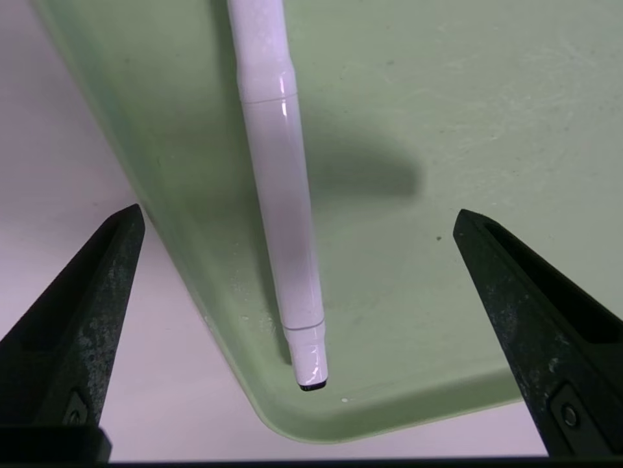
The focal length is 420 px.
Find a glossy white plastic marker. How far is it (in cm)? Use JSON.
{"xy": [279, 109], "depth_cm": 11.4}
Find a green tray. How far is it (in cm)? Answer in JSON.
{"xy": [495, 108], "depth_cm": 12.9}
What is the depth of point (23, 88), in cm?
12.4
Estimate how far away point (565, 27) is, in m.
0.118
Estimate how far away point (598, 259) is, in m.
0.158
